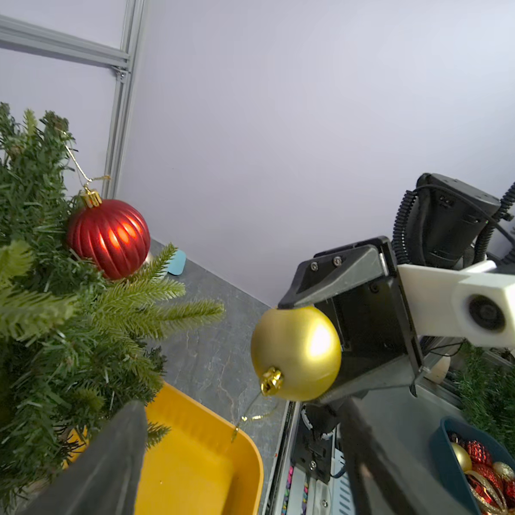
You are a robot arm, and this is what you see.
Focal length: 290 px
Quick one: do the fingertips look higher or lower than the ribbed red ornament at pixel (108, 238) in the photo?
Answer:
lower
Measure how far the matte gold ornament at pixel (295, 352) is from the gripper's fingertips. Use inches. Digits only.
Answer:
2.7
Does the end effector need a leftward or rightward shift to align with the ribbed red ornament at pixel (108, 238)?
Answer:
left
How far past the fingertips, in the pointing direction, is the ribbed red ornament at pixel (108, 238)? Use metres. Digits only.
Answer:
0.116
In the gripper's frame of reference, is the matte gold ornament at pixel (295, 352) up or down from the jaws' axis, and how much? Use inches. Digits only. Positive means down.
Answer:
1.0
